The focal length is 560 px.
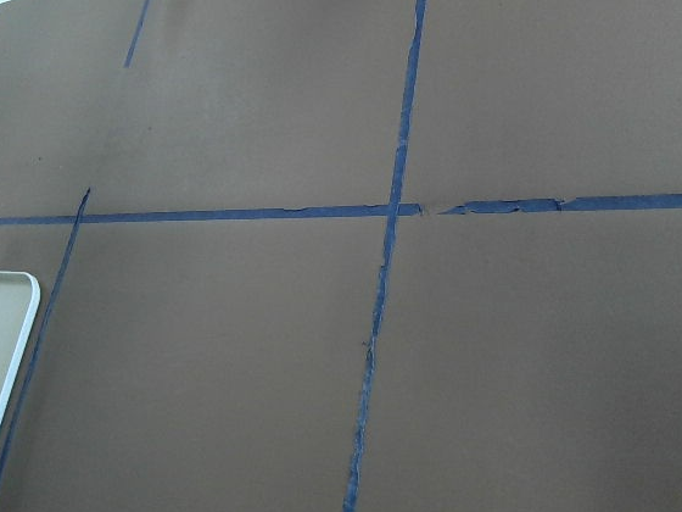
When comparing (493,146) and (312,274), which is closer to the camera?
(493,146)

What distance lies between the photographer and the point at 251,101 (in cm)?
58.0

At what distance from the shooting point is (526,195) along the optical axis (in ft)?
1.34

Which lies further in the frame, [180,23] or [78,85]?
[78,85]

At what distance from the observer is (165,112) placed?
25.30 inches

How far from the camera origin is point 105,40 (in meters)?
0.75

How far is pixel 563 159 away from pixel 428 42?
172mm

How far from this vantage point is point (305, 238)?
491mm

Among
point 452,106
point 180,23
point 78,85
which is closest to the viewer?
point 452,106

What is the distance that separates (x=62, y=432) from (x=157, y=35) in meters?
0.47

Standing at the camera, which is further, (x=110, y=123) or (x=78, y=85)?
(x=78, y=85)

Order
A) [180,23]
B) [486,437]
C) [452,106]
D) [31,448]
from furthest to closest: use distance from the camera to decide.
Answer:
[180,23] → [31,448] → [452,106] → [486,437]

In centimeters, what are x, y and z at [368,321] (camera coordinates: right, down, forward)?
(2.1, 5.0, 43.7)

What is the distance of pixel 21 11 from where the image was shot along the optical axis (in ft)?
2.98

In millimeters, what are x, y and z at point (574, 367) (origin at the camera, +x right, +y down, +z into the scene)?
(148, 71, 359)

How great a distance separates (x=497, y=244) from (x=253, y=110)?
0.30m

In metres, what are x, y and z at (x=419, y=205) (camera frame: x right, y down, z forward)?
(0.063, -0.040, 0.448)

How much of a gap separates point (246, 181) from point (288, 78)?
0.374ft

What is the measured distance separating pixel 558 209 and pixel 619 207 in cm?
3.9

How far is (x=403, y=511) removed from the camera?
0.38 m

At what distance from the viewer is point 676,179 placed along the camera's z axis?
1.195 ft

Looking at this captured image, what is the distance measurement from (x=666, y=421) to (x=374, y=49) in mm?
383

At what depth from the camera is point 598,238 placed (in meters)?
0.38
